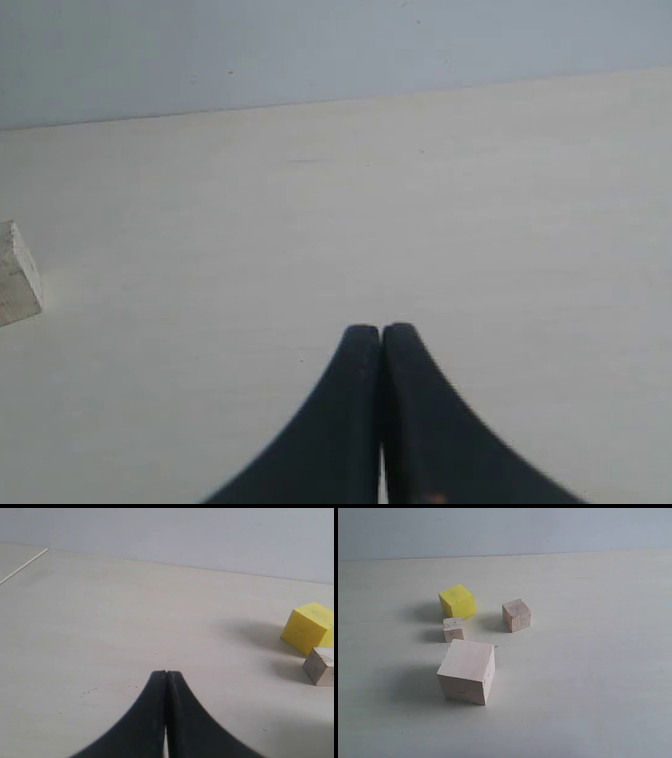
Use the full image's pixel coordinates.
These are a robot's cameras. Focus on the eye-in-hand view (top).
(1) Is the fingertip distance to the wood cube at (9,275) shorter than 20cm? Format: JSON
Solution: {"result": false}
